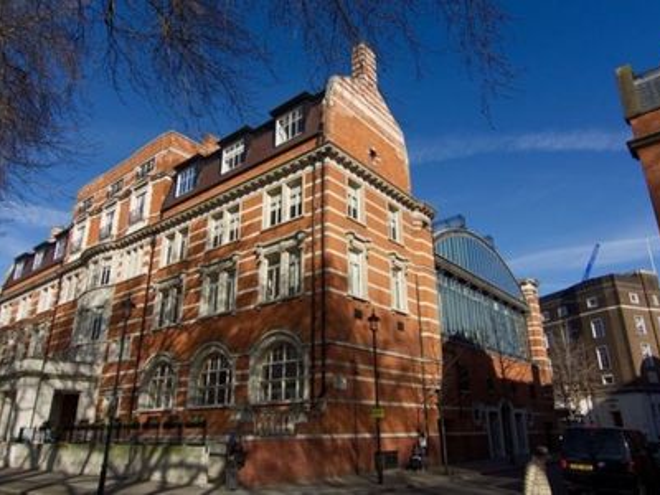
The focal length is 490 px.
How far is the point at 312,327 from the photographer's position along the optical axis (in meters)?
18.3

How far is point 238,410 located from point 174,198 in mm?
14016

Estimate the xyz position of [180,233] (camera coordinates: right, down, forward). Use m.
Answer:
(-8.05, -0.76, 26.47)

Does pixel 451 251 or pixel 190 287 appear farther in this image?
pixel 451 251

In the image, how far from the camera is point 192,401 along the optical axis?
21452mm

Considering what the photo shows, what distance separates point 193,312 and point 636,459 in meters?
18.1

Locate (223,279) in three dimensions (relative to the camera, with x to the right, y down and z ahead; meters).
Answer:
(-4.93, 1.49, 22.72)

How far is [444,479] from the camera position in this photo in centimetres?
1826

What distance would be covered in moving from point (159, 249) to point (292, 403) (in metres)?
13.5

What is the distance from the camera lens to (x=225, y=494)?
1353 cm

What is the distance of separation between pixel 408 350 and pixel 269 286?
23.0 ft

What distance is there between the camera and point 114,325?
90.5 feet

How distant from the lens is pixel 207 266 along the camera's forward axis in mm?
23559

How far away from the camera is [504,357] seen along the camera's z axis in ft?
108

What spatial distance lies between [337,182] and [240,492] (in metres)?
12.3

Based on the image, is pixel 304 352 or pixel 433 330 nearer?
pixel 304 352

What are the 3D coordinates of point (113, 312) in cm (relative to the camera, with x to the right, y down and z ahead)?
(-1246, 374, 2825)

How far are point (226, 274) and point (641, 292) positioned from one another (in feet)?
181

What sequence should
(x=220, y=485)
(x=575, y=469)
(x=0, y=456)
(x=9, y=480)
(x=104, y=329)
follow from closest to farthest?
1. (x=575, y=469)
2. (x=220, y=485)
3. (x=9, y=480)
4. (x=0, y=456)
5. (x=104, y=329)

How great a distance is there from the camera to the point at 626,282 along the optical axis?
58186 millimetres

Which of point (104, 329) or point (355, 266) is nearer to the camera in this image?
point (355, 266)

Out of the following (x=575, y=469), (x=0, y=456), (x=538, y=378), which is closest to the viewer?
(x=575, y=469)

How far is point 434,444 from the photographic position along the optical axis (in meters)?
21.9
